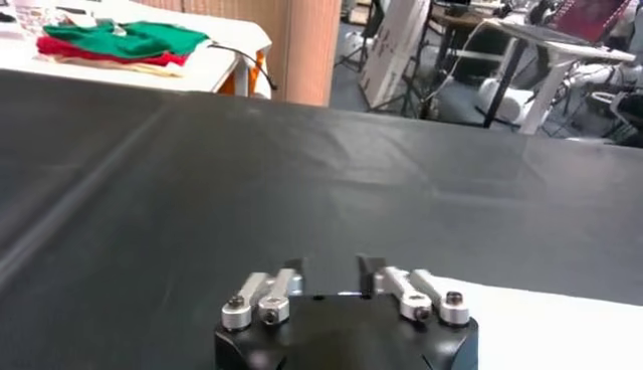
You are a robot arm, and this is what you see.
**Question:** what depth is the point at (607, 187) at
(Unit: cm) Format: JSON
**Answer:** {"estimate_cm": 43.4}

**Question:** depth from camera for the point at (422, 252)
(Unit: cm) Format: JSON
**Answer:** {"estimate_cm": 29.9}

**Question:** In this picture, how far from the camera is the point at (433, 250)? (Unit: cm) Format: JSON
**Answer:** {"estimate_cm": 30.3}

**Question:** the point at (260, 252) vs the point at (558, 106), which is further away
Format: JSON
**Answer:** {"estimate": "point at (558, 106)"}

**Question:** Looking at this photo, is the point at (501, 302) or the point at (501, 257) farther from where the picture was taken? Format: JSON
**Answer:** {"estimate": "point at (501, 257)"}

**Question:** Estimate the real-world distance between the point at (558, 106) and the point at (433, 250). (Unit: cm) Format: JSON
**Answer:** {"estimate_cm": 377.4}

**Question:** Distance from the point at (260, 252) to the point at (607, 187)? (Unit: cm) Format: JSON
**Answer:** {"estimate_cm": 46.1}

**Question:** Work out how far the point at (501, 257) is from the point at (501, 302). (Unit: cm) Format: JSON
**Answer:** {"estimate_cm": 5.6}

